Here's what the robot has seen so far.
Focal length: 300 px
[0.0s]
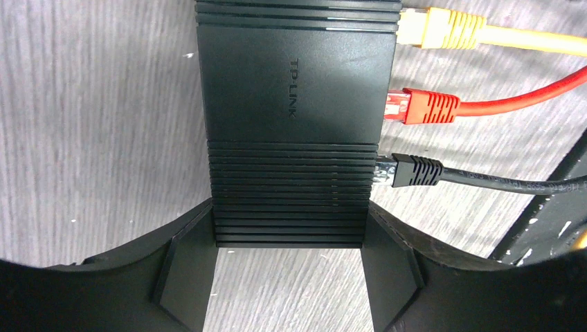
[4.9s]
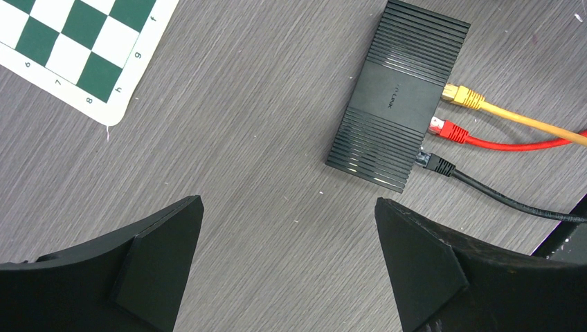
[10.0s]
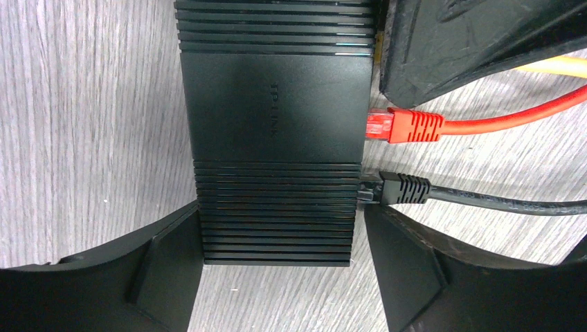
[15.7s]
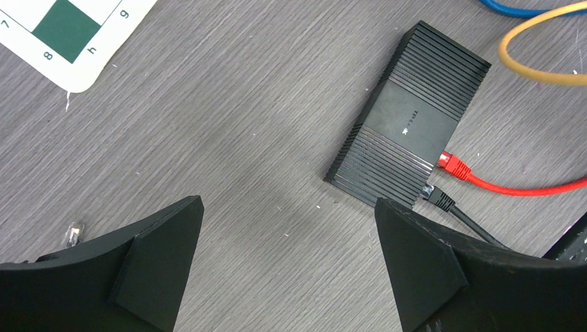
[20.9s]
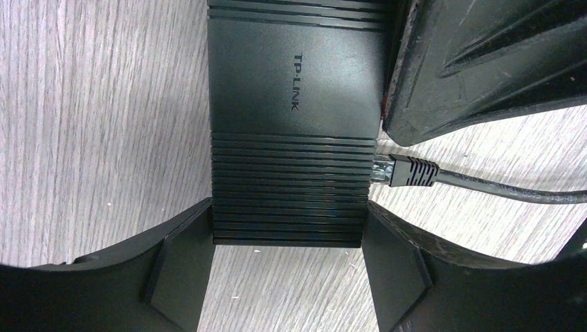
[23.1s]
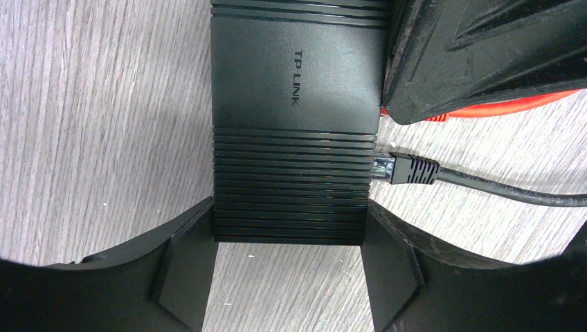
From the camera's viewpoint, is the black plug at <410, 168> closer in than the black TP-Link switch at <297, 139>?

No.

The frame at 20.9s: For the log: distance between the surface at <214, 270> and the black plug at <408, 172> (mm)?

Approximately 115 mm.

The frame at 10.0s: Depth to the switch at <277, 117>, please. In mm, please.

Approximately 105 mm.

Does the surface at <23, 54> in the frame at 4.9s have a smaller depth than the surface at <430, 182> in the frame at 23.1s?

No.

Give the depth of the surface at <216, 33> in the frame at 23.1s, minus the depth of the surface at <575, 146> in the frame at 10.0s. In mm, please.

-36 mm.

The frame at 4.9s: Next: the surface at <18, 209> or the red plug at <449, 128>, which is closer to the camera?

The red plug at <449, 128>.

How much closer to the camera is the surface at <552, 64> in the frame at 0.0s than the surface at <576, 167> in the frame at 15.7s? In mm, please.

113 mm.

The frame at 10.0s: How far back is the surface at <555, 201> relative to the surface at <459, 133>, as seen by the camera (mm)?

Approximately 29 mm.

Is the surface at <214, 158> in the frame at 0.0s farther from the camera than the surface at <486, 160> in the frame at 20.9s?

No.

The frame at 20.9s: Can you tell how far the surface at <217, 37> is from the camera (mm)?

Approximately 105 mm.

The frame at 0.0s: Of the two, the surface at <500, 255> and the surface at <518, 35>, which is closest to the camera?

The surface at <518, 35>.

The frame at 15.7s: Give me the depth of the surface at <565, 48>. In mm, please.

Approximately 256 mm.

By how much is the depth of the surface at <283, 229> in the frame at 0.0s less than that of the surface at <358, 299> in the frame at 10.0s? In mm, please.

54 mm.

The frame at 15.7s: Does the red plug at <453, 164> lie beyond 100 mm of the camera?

Yes.

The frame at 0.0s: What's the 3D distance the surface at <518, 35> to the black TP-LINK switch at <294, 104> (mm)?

Approximately 90 mm.

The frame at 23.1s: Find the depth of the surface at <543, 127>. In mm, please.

Approximately 151 mm.

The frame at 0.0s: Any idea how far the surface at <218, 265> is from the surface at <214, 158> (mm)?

Approximately 86 mm.

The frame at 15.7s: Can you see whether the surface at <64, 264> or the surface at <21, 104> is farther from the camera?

The surface at <21, 104>.

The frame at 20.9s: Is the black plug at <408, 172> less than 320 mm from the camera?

Yes.

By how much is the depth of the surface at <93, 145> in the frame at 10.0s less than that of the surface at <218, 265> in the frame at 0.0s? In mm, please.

33 mm.

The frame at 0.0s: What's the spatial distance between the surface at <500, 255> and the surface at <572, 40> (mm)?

Approximately 146 mm.

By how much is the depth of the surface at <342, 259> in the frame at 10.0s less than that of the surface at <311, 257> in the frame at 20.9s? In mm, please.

41 mm.

